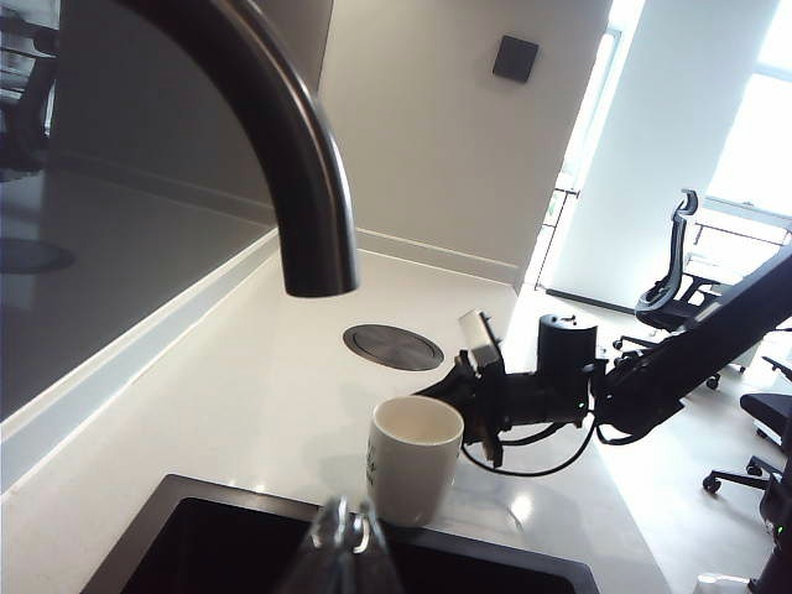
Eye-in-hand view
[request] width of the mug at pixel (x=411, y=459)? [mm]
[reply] Around 81 mm
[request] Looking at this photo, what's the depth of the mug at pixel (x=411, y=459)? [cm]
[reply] Around 49.1 cm
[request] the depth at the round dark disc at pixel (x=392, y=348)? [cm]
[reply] Around 90.3 cm
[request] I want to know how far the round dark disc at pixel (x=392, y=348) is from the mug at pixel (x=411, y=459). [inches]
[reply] Around 16.4 in
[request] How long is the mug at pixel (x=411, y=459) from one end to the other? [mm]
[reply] Around 120 mm
